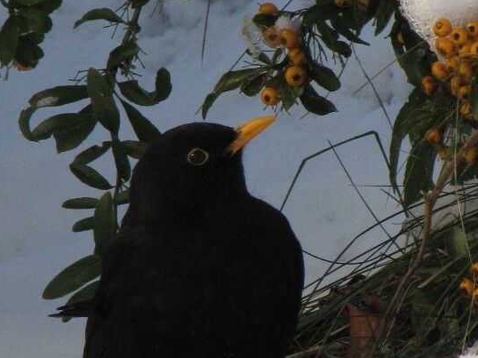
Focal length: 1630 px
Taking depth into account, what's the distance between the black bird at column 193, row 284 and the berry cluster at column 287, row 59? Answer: 16.8 centimeters
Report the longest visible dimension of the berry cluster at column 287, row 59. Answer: 5.5 centimeters
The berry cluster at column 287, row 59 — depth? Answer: 90.9 centimeters
